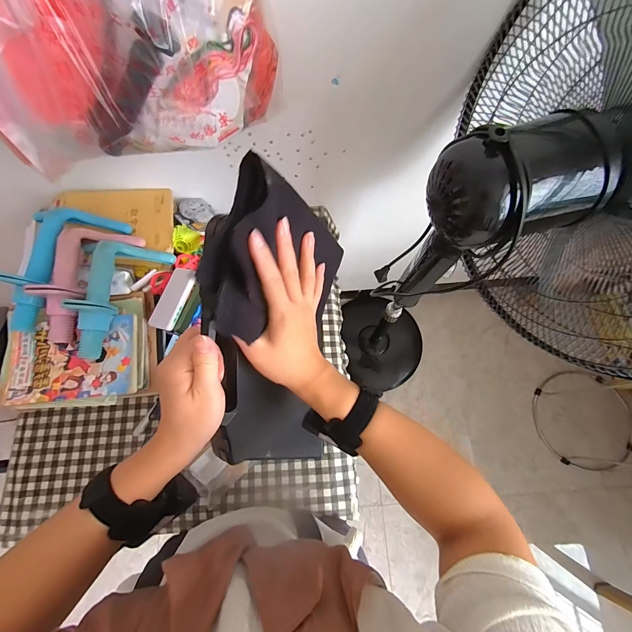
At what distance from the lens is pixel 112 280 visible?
615 mm

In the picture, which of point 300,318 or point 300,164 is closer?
point 300,318

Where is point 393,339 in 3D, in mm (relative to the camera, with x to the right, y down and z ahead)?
(347, 104, 1443)

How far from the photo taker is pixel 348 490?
588 mm

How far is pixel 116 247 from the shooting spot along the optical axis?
23.89 inches

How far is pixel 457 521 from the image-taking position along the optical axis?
25.6 cm

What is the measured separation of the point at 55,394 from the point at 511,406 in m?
1.428

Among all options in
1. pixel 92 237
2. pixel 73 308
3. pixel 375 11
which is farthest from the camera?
pixel 92 237

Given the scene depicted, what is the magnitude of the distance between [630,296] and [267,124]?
585 mm

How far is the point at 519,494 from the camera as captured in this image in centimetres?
118.0

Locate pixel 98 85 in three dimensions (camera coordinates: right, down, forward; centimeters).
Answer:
(-25.6, -27.2, 38.0)

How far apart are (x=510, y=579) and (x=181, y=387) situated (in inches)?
10.92

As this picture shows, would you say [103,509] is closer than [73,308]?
Yes

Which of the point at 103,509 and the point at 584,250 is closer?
the point at 103,509

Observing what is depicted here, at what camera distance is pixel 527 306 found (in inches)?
21.06

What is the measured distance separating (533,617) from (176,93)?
0.600 meters

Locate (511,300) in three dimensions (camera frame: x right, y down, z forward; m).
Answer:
(0.339, -0.028, 0.559)

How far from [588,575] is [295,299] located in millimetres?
1473

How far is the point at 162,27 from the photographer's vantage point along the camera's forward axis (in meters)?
0.328

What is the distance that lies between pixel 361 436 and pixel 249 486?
398 millimetres

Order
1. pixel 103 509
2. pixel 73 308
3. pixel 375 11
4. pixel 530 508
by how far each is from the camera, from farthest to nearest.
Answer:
pixel 530 508 > pixel 73 308 > pixel 375 11 > pixel 103 509

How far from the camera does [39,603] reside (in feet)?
0.783

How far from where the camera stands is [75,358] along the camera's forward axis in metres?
0.573
